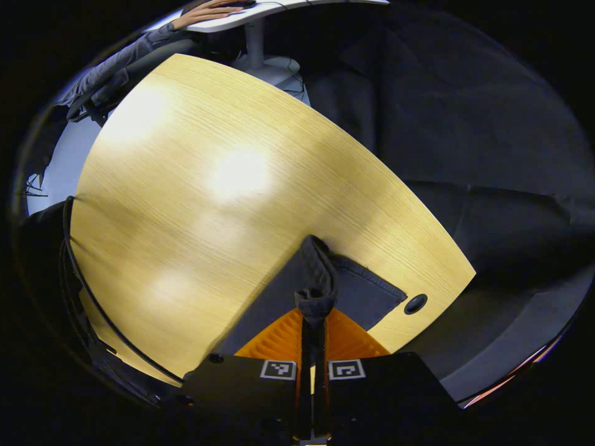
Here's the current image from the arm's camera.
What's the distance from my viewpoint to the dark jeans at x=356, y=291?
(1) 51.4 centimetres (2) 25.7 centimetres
2
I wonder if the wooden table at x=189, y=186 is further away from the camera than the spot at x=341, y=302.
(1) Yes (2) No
2
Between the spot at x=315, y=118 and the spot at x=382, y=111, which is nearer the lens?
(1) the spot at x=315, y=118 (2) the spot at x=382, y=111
1
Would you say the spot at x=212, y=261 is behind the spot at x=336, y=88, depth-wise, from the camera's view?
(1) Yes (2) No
2
